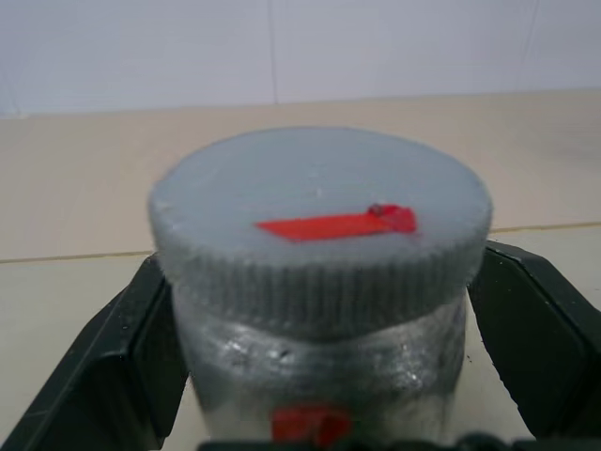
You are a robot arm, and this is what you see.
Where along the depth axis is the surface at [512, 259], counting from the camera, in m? 0.074 m
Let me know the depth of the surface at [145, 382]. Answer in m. 0.061 m
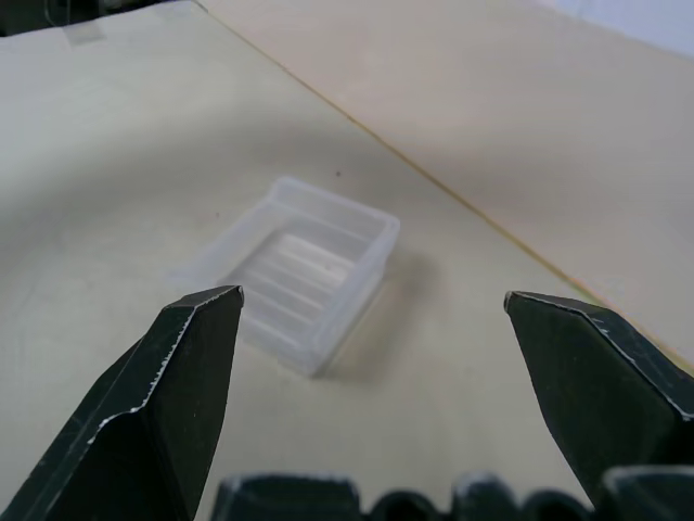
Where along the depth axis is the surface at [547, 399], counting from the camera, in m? 0.085 m
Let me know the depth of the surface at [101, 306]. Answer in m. 0.273 m
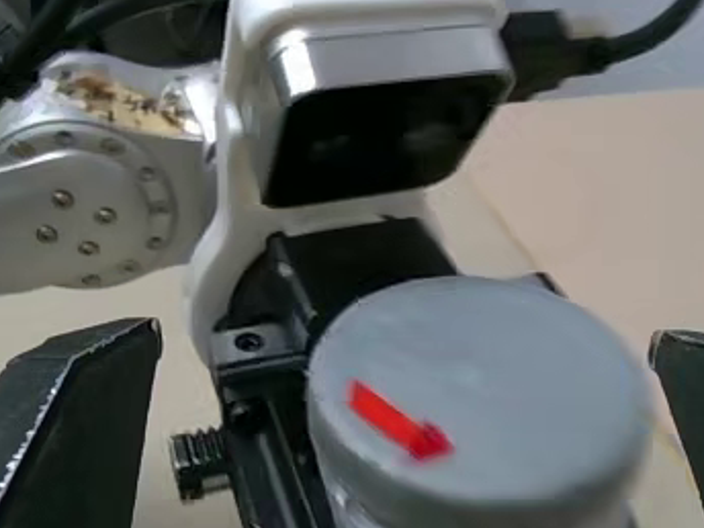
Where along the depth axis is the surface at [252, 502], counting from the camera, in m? 0.132 m
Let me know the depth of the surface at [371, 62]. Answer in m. 0.124 m
